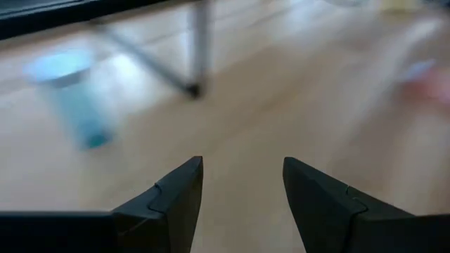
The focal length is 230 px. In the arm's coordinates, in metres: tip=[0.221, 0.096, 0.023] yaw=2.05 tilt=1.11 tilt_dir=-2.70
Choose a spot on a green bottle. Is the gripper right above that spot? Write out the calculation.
Green bottle: pixel (74, 95)
Going straight down, the gripper lands at: (238, 203)
Error right in the picture ≈ -0.133 m
Error up in the picture ≈ 0.086 m
Picture right, in the arm's axes = (cos(yaw), sin(yaw)) = (cos(2.05), sin(2.05)) = (-0.461, 0.887)
Picture up, in the arm's axes = (-sin(yaw), cos(yaw)) = (-0.887, -0.461)
Move = error right · picture right + error up · picture up = -0.133 · (-0.461, 0.887) + 0.086 · (-0.887, -0.461) = (-0.015, -0.158) m
Goal = tip + move = (0.221, 0.096) + (-0.015, -0.158) = (0.206, -0.062) m
Distance to move = √((-0.015)² + (-0.158)²) = 0.159 m
Lined up (within 0.02 m)? 0.159 ≥ 0.02, so no
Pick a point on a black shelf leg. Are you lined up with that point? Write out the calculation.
Black shelf leg: pixel (199, 43)
Going straight down, the gripper lands at: (238, 203)
Error right in the picture ≈ -0.040 m
Error up in the picture ≈ 0.199 m
Picture right, in the arm's axes = (cos(yaw), sin(yaw)) = (cos(2.05), sin(2.05)) = (-0.461, 0.887)
Picture up, in the arm's axes = (-sin(yaw), cos(yaw)) = (-0.887, -0.461)
Move = error right · picture right + error up · picture up = -0.040 · (-0.461, 0.887) + 0.199 · (-0.887, -0.461) = (-0.158, -0.127) m
Goal = tip + move = (0.221, 0.096) + (-0.158, -0.127) = (0.063, -0.031) m
Distance to move = √((-0.158)² + (-0.127)²) = 0.203 m
Lined up (within 0.02 m)? 0.203 ≥ 0.02, so no
